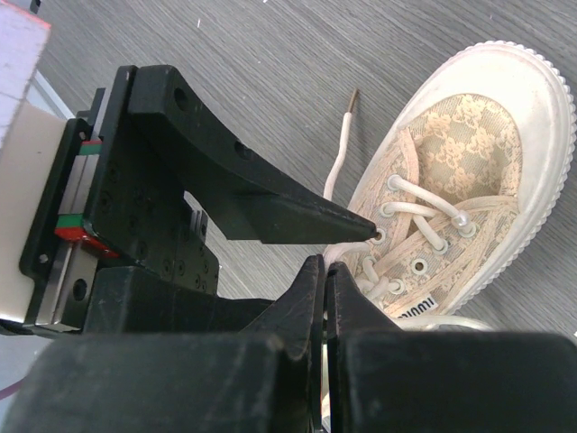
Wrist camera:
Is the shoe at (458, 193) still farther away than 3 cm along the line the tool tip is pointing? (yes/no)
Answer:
yes
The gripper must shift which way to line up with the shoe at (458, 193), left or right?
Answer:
Hmm, right.
